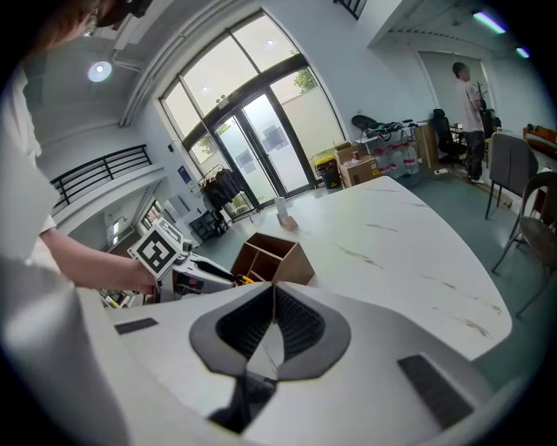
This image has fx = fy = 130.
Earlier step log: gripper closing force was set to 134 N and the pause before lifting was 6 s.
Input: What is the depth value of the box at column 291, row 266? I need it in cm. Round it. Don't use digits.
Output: twenty-seven centimetres
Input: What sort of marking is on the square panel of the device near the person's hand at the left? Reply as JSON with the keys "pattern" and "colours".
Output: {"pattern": "blocky square fiducial marker", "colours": ["black", "white"]}
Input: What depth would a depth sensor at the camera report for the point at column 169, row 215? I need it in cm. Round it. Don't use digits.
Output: three hundred fifty-one centimetres
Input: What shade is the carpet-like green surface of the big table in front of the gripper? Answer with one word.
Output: White
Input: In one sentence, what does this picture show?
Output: A fisheye view from a gripper shows a pale table with a brown compartmented box on it, in a high-ceilinged room with tall windows, chairs and people.
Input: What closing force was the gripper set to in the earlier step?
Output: 134 N
